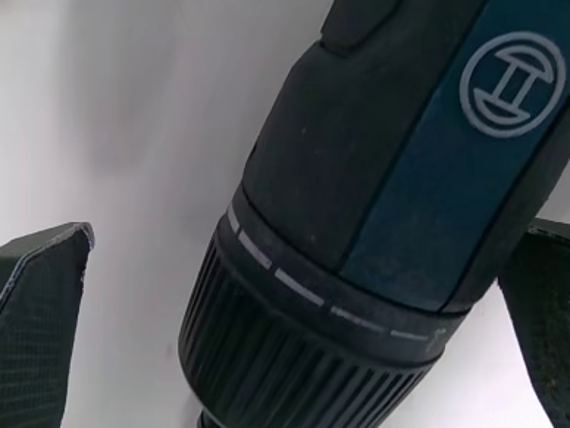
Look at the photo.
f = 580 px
how about pixel [310, 174], is it farther than 3 centimetres from the camera
(yes/no) -> Yes
Give an estimate of the distance between pixel [250, 384] and pixel [323, 50]. [cm] -> The straight-line distance between pixel [250, 384] and pixel [323, 50] is 5.1 centimetres.
What's the camera's distance to pixel [250, 384] in cm? -> In this image, the depth of pixel [250, 384] is roughly 9.0 centimetres.
What distance separates pixel [323, 50] from the camera in cm? -> Measured from the camera, pixel [323, 50] is 8.1 centimetres away.
Tell which is farther away: pixel [413, 150] or pixel [210, 277]. -> Between pixel [210, 277] and pixel [413, 150], the one that lies farther from the camera is pixel [210, 277].
